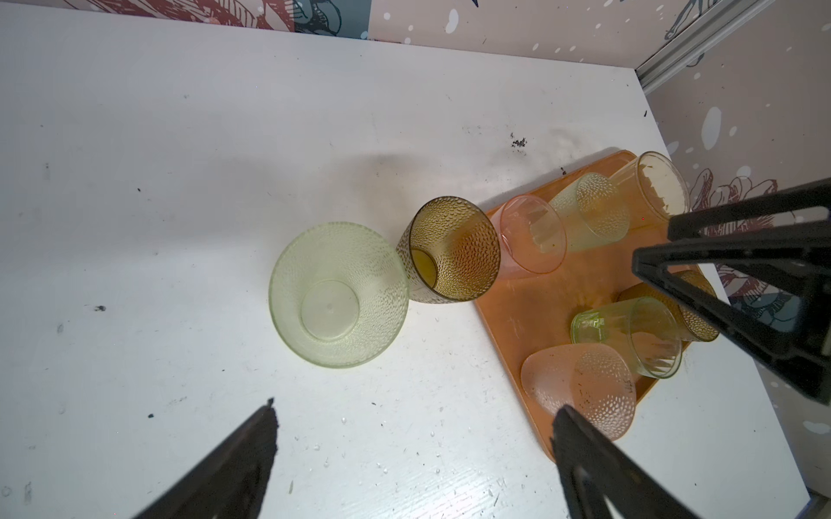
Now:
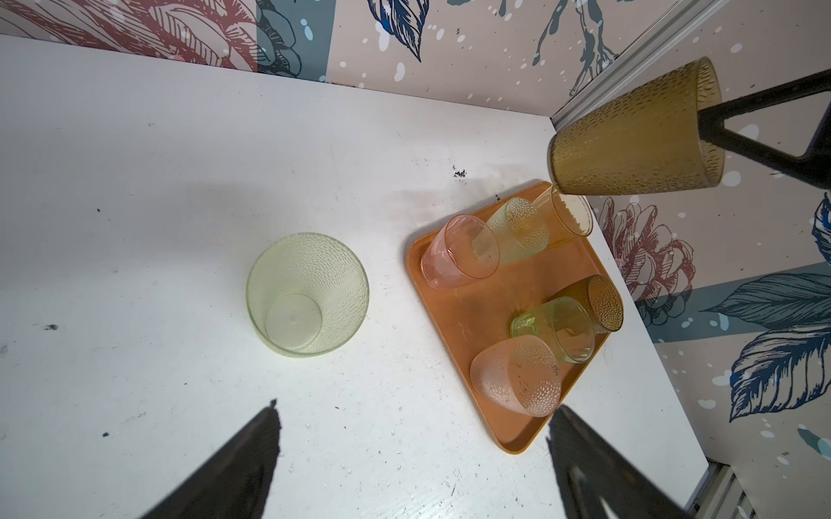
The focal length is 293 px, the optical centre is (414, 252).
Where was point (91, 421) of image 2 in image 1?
[137, 402]
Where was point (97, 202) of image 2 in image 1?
[137, 181]
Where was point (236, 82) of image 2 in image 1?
[271, 44]
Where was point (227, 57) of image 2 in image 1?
[263, 16]
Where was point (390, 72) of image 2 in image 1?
[440, 22]
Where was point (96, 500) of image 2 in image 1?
[144, 478]
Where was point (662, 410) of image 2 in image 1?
[755, 430]
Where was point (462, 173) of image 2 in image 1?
[522, 142]
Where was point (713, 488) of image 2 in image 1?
out of view
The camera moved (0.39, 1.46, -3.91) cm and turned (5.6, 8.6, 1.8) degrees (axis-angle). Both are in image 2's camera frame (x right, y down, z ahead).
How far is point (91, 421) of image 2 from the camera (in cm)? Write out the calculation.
Same point in image 1: (137, 402)
Lens distortion: small, but non-square pixels can throw off triangulation
Depth: about 20.8 cm
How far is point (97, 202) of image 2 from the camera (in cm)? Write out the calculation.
Same point in image 1: (137, 181)
Lens distortion: small
With the camera's turn undone = (137, 181) rotated by (-5.6, -8.6, -1.8) degrees = (44, 212)
Shift in x = 44 - 97 = -53 px
Pixels from centre = 44 - 414 = -370 px
Depth = (focal length * move right - pixels from centre * move ahead) / shift = (293 * 0.39 - (-370) * (-3.91)) / (-53) = (114.27 - 1446.7) / (-53) = -1332.43 / (-53) = 25.1 cm
